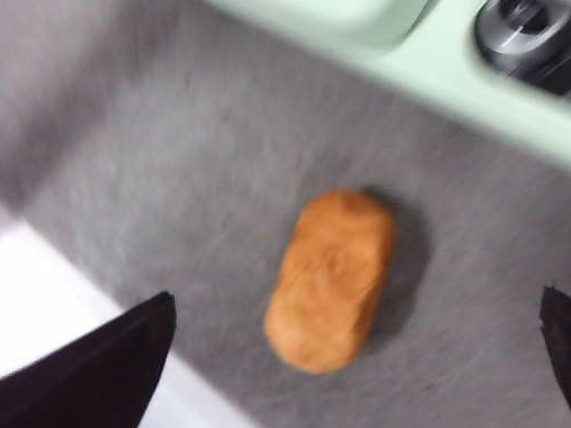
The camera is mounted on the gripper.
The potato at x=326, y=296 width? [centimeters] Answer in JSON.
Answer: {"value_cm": 5.0}
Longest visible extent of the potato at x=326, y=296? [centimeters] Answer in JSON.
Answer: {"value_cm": 9.1}
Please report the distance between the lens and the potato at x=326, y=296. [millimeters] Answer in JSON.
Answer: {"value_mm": 241}
